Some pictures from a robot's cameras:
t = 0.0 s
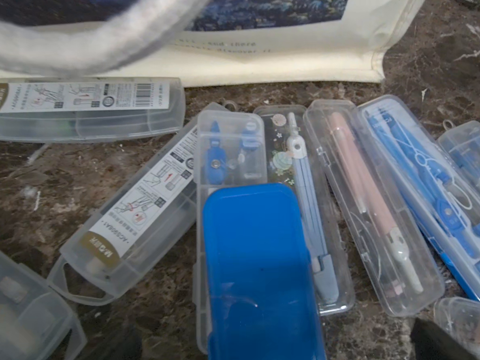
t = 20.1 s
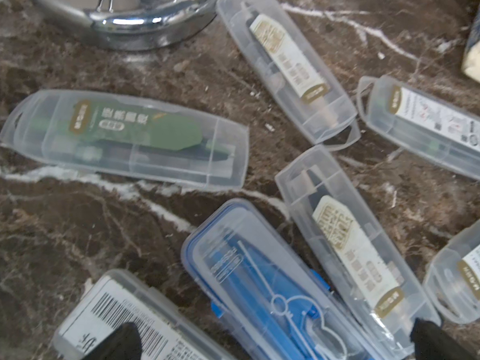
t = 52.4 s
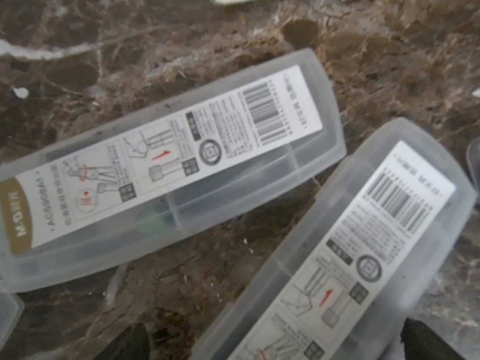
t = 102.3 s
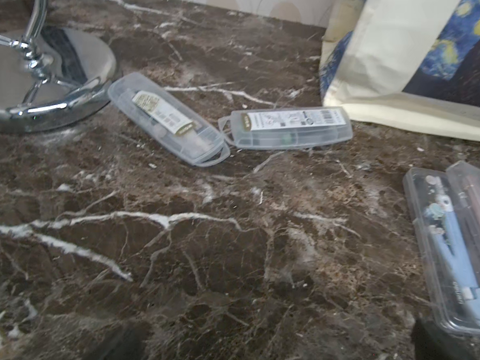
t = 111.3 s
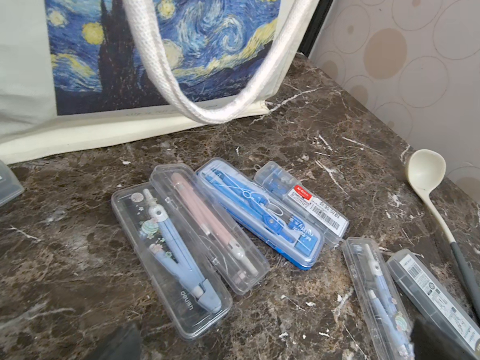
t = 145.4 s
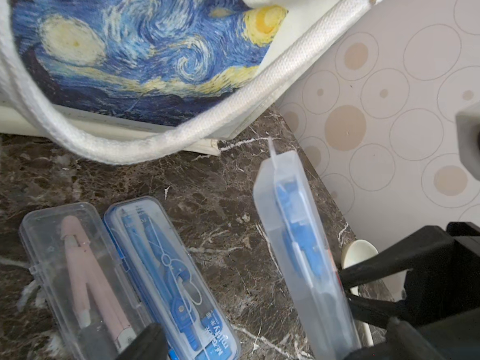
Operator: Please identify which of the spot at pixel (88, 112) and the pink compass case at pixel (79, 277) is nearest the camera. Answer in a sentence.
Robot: Out of the spot at pixel (88, 112) and the pink compass case at pixel (79, 277), closest to the camera is the pink compass case at pixel (79, 277).
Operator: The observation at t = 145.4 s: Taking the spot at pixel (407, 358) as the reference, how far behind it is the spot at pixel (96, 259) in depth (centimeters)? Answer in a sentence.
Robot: How much farther the spot at pixel (96, 259) is than the spot at pixel (407, 358) from the camera: 14 cm.
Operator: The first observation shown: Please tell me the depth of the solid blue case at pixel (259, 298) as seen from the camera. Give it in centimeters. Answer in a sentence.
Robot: From where the picture was taken, the solid blue case at pixel (259, 298) is about 13 cm away.
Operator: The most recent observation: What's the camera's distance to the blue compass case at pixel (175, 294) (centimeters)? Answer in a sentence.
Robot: The blue compass case at pixel (175, 294) appears at a camera distance of 23 cm.
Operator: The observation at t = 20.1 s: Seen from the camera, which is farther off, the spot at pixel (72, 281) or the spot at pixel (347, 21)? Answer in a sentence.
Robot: Comparing how far the spot at pixel (72, 281) and the spot at pixel (347, 21) are from the camera, the farther is the spot at pixel (347, 21).
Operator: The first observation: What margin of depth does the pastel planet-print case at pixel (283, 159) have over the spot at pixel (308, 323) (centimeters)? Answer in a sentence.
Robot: Relative to the spot at pixel (308, 323), the pastel planet-print case at pixel (283, 159) is further back by 6 cm.
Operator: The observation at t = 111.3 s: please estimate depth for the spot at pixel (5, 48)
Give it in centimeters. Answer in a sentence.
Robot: The distance from the camera to the spot at pixel (5, 48) comes out to 20 cm.
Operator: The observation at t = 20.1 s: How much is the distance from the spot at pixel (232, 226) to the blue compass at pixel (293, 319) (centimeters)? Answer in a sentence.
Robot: A string stretched from the spot at pixel (232, 226) to the blue compass at pixel (293, 319) would measure 6 cm.
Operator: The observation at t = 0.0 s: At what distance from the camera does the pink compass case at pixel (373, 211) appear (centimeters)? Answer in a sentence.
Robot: Looking through the camera, the pink compass case at pixel (373, 211) is about 16 cm away.
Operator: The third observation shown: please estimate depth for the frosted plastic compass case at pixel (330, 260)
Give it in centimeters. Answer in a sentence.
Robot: The distance from the camera to the frosted plastic compass case at pixel (330, 260) comes out to 9 cm.
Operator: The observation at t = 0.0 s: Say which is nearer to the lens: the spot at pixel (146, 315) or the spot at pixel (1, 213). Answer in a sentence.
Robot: Of the spot at pixel (146, 315) and the spot at pixel (1, 213), the lower depth value goes to the spot at pixel (146, 315).
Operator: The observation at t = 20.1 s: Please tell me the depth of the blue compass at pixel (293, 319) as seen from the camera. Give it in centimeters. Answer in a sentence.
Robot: The z-distance from the camera to the blue compass at pixel (293, 319) is 15 cm.
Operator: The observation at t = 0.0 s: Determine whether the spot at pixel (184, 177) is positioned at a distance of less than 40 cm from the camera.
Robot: Yes
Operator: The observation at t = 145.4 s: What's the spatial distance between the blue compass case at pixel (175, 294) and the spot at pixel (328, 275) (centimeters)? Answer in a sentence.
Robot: A straight line from the blue compass case at pixel (175, 294) to the spot at pixel (328, 275) would be 16 cm long.
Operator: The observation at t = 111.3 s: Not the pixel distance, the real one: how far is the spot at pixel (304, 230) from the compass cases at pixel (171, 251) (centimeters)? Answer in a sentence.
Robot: The distance of the spot at pixel (304, 230) from the compass cases at pixel (171, 251) is about 14 cm.
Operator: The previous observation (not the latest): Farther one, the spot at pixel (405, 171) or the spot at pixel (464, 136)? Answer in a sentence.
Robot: Of the spot at pixel (405, 171) and the spot at pixel (464, 136), the one farther from the camera is the spot at pixel (464, 136).
